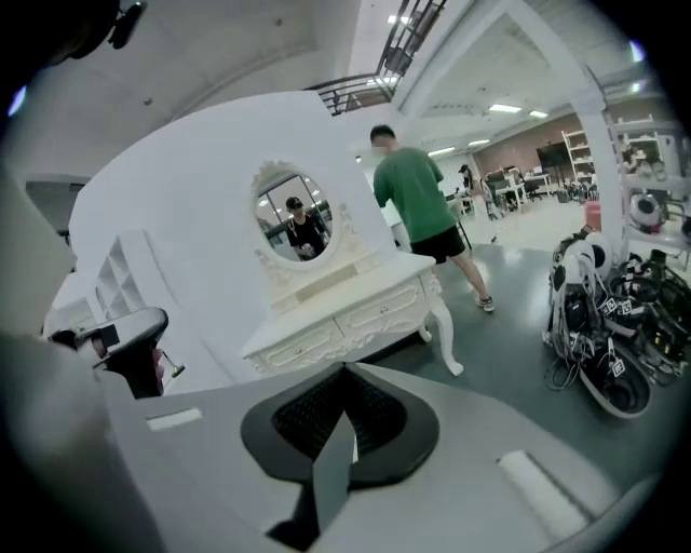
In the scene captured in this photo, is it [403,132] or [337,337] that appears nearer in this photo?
[337,337]

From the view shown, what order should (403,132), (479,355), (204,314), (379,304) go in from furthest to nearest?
(403,132) > (204,314) > (479,355) > (379,304)

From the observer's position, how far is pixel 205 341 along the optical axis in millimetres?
1025

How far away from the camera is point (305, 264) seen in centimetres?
96.2

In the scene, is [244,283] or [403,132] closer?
[244,283]

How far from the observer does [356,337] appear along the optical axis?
695mm

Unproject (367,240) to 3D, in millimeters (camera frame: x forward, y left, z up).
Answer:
(965, -126, 247)

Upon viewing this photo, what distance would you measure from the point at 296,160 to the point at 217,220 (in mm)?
617

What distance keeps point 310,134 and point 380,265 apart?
2.974ft

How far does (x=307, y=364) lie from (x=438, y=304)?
661mm

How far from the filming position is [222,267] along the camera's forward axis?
91.8 centimetres

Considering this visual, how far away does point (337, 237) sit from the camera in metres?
0.945

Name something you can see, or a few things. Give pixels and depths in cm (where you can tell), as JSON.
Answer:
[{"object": "green shirt", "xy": [416, 196]}, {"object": "dressing table", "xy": [346, 307], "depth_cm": 63.6}]

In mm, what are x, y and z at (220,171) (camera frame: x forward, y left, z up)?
(763, 795, 694)

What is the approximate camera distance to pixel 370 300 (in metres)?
0.645

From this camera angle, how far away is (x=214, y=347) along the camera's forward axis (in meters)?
1.044

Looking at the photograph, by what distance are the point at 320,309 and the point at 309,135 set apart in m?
1.020

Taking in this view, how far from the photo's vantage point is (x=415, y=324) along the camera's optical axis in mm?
683
